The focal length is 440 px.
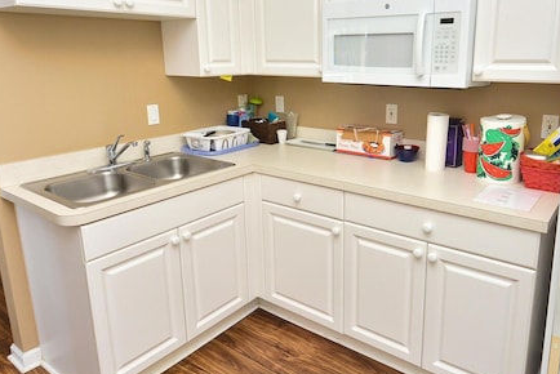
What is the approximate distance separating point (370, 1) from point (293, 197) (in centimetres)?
102

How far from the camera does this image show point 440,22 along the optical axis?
181cm

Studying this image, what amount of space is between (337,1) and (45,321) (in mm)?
2062

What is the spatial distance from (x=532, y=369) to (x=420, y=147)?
114 cm

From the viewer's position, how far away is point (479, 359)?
70.3 inches

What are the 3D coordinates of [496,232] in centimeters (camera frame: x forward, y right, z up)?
(160, 81, -17)

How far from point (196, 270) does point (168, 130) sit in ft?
3.03

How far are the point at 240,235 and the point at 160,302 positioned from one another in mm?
519

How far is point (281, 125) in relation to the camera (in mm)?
2847

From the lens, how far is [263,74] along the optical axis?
2625 millimetres

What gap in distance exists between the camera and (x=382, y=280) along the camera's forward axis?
2007 mm

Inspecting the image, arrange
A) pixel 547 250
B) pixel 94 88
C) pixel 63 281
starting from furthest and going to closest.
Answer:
pixel 94 88
pixel 63 281
pixel 547 250

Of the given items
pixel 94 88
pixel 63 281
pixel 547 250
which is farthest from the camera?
pixel 94 88

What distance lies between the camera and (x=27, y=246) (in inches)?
85.8

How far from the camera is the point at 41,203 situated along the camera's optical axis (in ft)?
6.18

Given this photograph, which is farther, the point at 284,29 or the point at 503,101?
the point at 284,29

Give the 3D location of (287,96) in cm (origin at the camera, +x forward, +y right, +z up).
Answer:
(295, 5, 62)

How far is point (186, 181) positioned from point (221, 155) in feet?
1.68

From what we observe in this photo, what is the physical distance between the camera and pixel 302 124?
9.51ft

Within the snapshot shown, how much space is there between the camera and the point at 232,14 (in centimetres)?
253

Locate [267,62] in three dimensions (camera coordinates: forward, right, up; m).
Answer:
(2.58, -0.07, 0.74)

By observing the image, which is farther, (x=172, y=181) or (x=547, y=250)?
(x=172, y=181)
